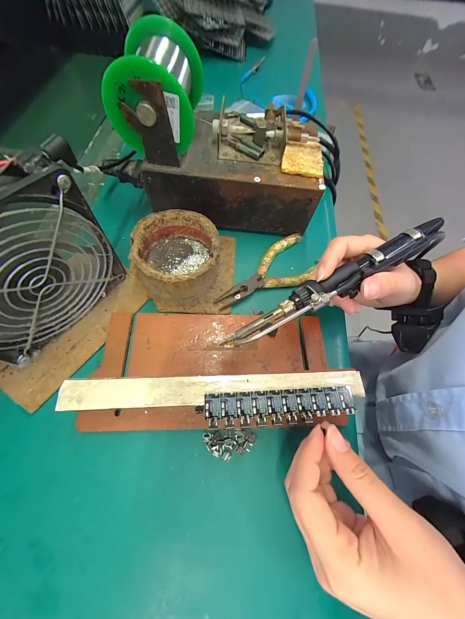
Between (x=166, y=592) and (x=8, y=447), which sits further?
(x=8, y=447)

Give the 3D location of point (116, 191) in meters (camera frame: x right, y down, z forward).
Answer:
(-0.141, -0.144, 0.289)

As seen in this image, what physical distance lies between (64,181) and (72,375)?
15.1 centimetres

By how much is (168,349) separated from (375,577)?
18.7 cm

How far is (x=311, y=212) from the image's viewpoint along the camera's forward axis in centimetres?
25.5

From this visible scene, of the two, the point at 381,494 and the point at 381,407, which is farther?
the point at 381,407

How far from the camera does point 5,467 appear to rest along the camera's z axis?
0.18 m

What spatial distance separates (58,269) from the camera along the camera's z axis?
175 millimetres

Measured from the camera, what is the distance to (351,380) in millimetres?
183

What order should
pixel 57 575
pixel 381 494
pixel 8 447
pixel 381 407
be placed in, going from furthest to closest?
pixel 381 407 > pixel 8 447 > pixel 57 575 > pixel 381 494

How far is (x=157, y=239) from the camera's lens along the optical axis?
0.26 metres

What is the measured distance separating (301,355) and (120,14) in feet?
2.16

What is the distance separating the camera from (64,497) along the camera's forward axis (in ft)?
0.56

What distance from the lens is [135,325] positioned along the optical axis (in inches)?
8.70

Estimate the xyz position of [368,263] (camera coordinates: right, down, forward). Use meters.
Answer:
(0.110, -0.038, 0.194)

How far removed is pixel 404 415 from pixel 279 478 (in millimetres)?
123

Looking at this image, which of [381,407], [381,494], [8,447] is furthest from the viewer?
[381,407]

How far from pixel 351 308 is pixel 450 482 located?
0.13m

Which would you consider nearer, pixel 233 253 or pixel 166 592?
pixel 166 592

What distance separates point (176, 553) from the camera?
0.16 m

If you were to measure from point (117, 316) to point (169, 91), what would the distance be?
0.18 metres

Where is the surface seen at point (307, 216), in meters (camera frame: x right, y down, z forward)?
(0.082, -0.102, 0.260)

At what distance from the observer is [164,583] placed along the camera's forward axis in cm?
15.6
